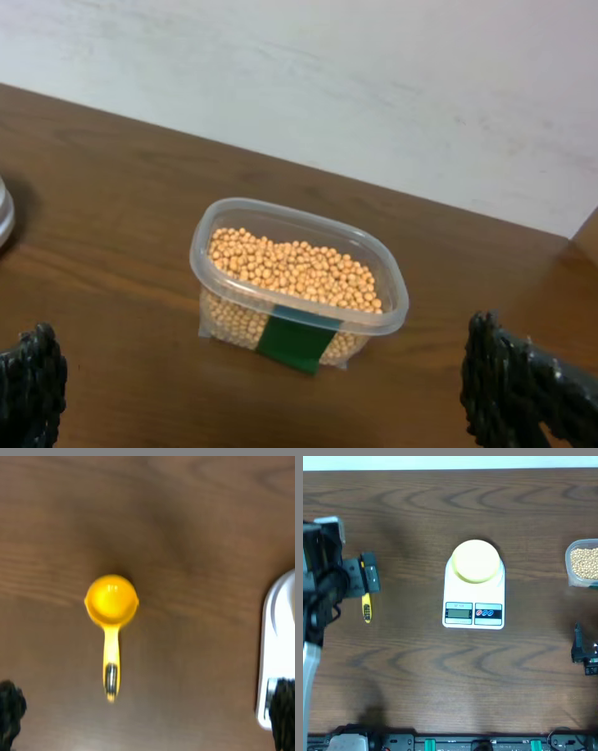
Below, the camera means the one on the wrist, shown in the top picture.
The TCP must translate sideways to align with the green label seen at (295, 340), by 27 millimeters to the right.
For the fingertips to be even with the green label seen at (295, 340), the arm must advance 151 millimeters.
